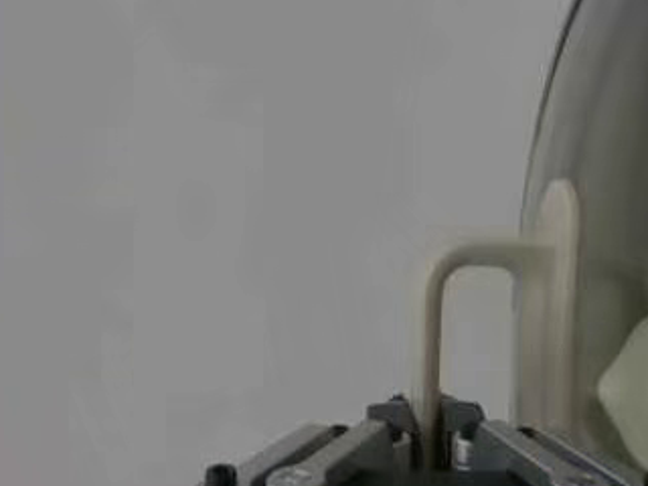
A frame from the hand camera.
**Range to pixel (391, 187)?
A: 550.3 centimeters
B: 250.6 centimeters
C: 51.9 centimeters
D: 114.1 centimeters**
C

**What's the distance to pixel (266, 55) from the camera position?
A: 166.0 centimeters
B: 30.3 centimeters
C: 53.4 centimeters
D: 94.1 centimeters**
C

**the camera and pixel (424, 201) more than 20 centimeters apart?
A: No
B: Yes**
B

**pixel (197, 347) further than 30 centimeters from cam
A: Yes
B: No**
A

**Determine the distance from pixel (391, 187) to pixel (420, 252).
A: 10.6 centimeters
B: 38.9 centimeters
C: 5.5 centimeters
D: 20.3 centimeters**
C

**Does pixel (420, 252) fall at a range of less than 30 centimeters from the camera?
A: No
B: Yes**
A

